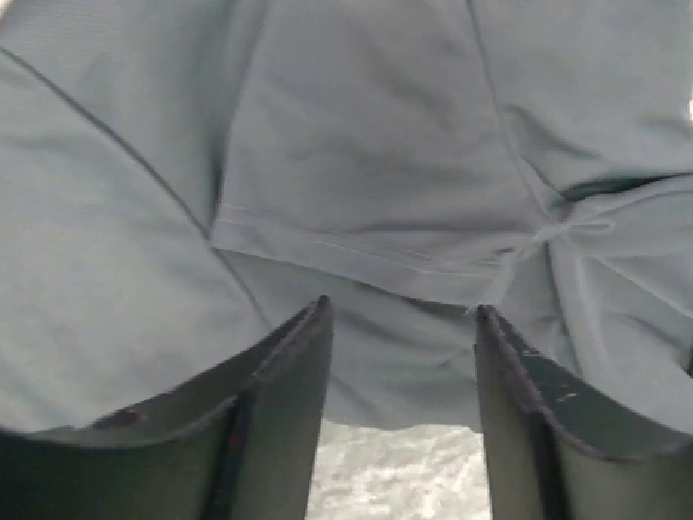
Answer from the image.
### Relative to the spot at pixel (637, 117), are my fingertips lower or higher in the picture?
lower

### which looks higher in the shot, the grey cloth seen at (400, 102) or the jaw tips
the grey cloth seen at (400, 102)

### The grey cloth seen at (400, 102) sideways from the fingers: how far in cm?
0.6 to the left

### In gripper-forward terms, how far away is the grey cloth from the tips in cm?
11.9

